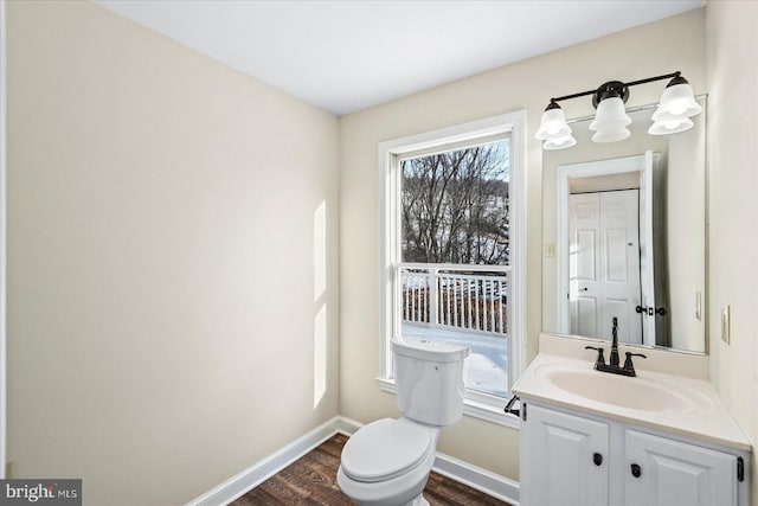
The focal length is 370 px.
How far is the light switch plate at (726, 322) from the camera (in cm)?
130.0
